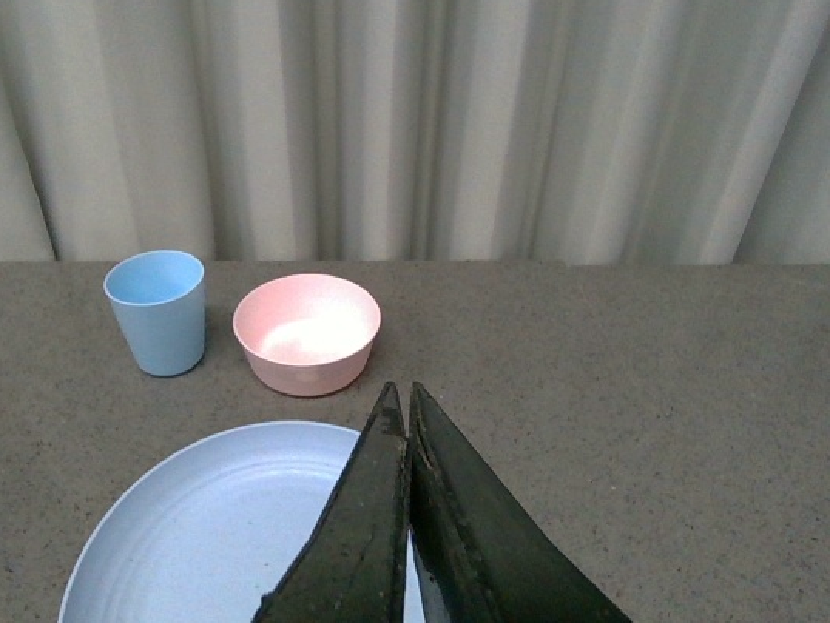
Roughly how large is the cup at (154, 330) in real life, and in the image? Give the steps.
Physical size ≈ 10.3 cm
Endpoints: (154, 252), (154, 375)
Apparent size = 375 - 252 = 123 px
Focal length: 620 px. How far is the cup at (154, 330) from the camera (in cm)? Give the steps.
Depth = focal length · physical size / apparent size = 620 · 10.3 / 123 = 51.9 cm
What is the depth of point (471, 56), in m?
0.57
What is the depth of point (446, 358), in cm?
52.6
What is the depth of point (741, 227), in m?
0.64
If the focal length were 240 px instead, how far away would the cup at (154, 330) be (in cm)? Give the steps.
Depth = focal length · physical size / apparent size = 240 · 10.3 / 123 = 20.1 cm
